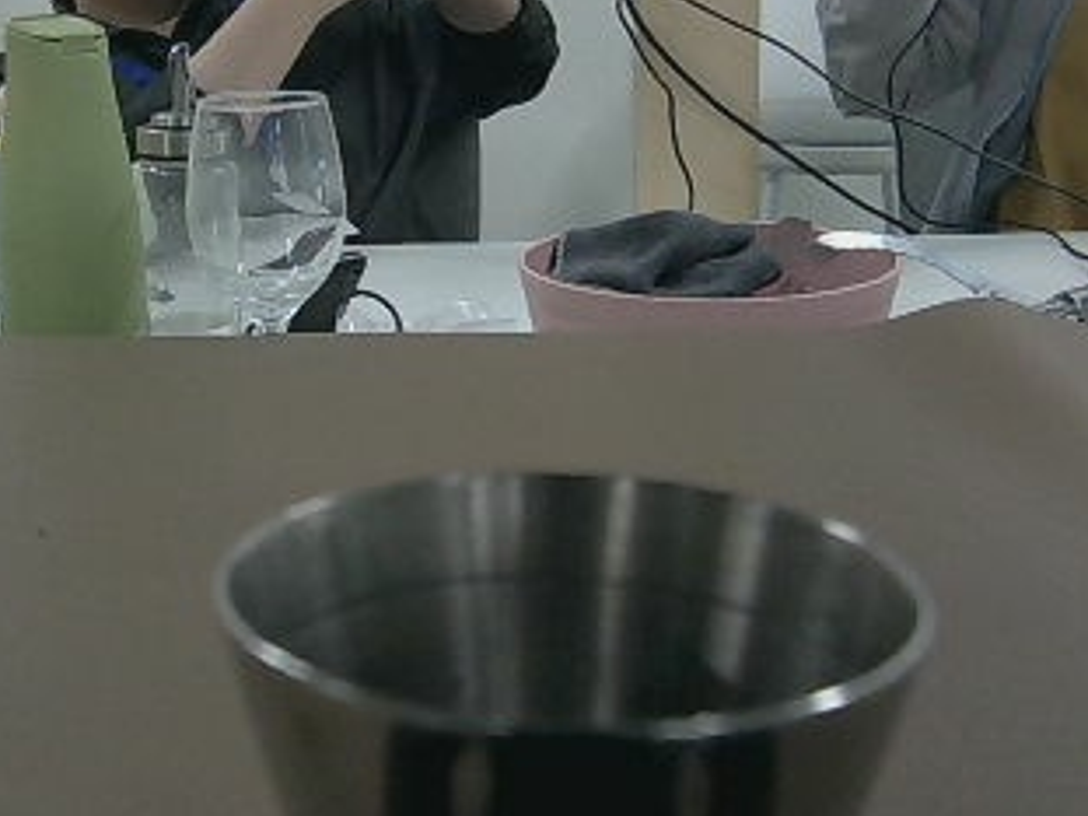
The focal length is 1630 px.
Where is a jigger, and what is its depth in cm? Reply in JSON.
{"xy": [662, 761], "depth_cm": 14.4}
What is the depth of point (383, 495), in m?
0.203
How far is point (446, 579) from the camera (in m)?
0.200
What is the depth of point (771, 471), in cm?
51.6
